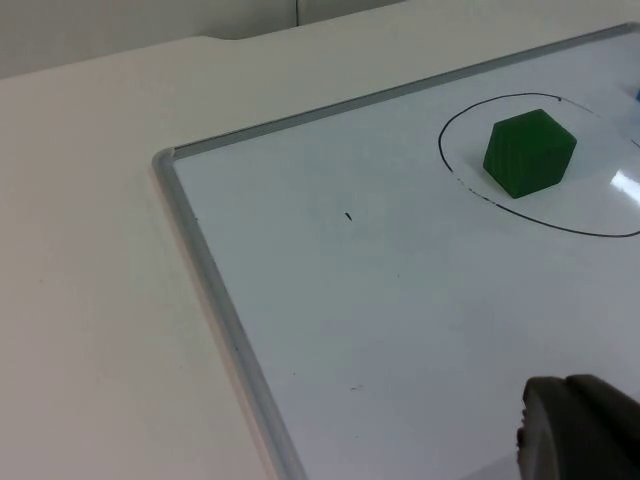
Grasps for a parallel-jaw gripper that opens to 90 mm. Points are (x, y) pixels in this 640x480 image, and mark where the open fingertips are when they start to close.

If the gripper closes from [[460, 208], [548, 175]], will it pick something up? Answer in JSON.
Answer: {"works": false, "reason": "finger_hits_object"}

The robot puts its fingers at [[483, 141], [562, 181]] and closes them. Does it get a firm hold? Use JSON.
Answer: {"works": true}

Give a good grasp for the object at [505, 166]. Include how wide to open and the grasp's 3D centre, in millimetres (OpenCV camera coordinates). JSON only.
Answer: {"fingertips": [[485, 135], [565, 186]], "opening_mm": 89, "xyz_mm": [174, -79, 537]}

